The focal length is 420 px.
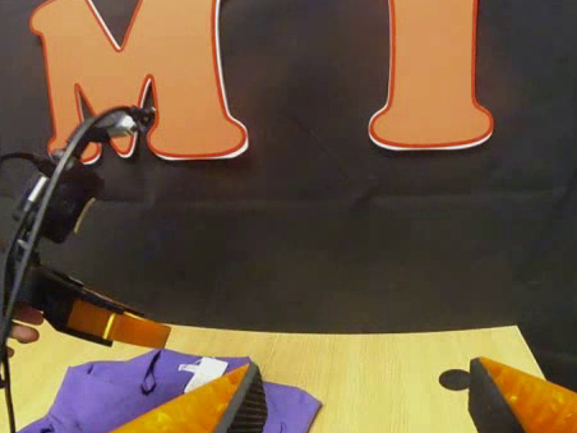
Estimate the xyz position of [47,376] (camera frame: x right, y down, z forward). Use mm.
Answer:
(-450, 326, 600)

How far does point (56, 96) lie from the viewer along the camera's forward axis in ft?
1.787

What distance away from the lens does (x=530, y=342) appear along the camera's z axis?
636 mm

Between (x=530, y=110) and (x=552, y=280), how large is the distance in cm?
32.8

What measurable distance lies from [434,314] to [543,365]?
27.3 centimetres

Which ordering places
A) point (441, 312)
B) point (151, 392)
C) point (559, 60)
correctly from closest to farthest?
point (559, 60), point (151, 392), point (441, 312)

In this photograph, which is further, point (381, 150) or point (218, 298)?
point (218, 298)

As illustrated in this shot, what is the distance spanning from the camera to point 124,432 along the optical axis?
99mm

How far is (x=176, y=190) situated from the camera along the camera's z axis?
0.594 m

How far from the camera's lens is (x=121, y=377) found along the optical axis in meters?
0.587

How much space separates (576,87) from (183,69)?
1.691 feet

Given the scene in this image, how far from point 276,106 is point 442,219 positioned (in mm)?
288

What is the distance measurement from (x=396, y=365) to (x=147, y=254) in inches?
18.12

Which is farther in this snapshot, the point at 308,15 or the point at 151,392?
the point at 151,392

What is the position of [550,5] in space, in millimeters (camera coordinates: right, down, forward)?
(312, -297, 366)

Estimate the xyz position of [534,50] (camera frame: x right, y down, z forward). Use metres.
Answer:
(0.296, -0.234, 0.402)

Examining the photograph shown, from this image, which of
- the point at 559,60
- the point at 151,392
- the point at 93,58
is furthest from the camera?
the point at 151,392

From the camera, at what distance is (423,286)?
62.5cm

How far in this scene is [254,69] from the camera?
1.576ft

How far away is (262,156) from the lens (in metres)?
0.542

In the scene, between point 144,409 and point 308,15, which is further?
point 144,409

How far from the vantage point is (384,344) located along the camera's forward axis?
667mm

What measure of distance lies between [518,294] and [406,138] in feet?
1.212
